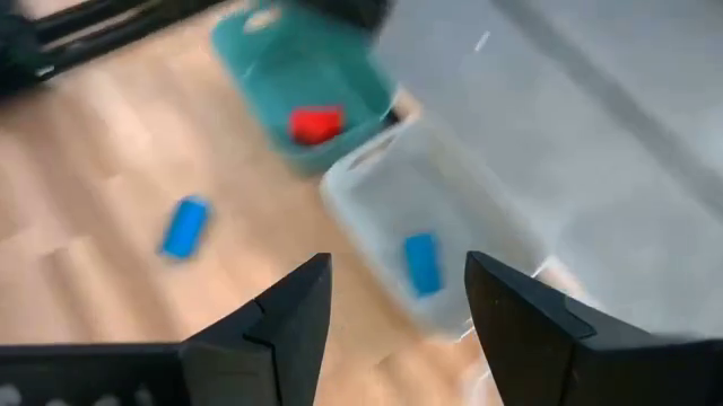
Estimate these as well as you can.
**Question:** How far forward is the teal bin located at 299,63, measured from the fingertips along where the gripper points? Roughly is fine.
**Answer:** 0.43 m

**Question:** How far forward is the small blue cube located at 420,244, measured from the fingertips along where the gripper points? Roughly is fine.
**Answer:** 0.26 m

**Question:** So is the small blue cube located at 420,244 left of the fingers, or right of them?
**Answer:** Right

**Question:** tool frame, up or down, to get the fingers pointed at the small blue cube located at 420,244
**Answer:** Down

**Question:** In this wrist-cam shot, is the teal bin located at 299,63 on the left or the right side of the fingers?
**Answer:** Left

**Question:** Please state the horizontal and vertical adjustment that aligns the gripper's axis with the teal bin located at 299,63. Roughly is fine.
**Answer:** Left by 0.10 m, then up by 0.06 m

